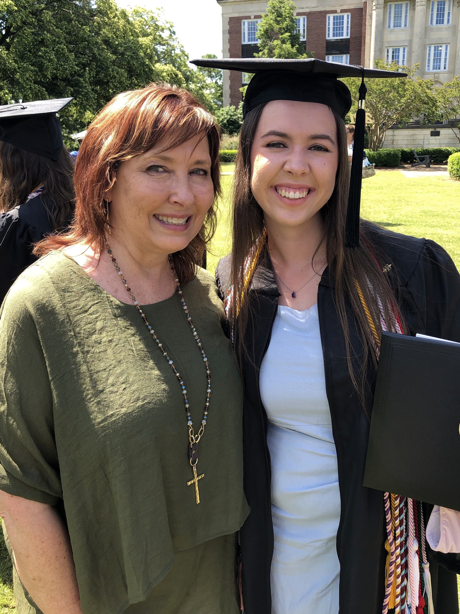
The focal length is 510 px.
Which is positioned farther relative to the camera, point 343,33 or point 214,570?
point 343,33

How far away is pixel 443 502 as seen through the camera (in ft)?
4.92

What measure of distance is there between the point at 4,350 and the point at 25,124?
2.30 m

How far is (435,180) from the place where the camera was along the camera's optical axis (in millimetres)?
19057

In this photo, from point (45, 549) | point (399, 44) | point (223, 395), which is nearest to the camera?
point (45, 549)

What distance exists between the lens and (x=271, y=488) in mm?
1770

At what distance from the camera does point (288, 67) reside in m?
1.84

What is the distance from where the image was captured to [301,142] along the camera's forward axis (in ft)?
6.03

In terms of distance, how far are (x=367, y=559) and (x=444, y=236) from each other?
9.43 m

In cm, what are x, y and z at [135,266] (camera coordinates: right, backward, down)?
(-30, -161, -13)

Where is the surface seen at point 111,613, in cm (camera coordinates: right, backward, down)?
(-33, -142, 84)

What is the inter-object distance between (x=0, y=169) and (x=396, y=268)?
2549mm

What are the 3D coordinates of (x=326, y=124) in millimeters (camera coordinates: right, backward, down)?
(356, -1870, -676)

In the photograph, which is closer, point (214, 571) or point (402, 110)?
point (214, 571)

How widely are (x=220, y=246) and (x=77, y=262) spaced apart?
27.4 feet

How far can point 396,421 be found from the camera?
1.51 metres

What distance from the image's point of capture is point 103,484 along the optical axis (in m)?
1.38

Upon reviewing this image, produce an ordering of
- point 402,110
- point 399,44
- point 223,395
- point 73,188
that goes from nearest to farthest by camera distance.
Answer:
1. point 223,395
2. point 73,188
3. point 402,110
4. point 399,44

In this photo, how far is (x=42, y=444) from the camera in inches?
52.6

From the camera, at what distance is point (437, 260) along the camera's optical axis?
180cm

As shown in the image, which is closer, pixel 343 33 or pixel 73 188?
pixel 73 188

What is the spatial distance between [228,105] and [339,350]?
41366 millimetres

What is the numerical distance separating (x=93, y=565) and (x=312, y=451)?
2.48ft
